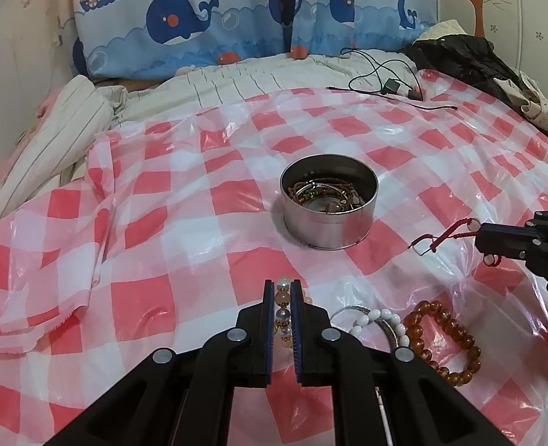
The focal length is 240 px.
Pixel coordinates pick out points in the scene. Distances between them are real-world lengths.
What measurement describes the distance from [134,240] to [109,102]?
0.565 meters

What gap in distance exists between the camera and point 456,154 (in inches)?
11.08

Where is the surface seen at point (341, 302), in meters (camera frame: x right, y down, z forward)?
(0.052, 0.061, 0.173)

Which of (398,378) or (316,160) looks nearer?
(398,378)

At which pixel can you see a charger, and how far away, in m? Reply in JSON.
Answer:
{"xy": [392, 86], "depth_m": 0.572}

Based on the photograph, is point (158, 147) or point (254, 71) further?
point (254, 71)

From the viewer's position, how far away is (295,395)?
12.6 centimetres

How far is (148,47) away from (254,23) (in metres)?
0.432

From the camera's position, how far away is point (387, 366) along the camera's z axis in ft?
0.212

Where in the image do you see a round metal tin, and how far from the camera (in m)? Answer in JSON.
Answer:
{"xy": [329, 215], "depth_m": 0.197}

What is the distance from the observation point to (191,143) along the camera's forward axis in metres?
0.410

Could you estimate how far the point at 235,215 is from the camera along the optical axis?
0.241 meters

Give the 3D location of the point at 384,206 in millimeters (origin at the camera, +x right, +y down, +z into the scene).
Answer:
(124, -19, 249)

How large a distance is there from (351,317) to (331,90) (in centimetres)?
55.9

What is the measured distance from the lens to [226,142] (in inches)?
16.80

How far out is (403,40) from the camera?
73.3cm

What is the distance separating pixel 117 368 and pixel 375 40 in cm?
122.2

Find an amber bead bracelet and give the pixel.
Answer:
(446,336)

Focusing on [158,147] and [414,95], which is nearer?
[158,147]

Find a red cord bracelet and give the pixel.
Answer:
[442, 236]

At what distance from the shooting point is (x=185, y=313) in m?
0.167
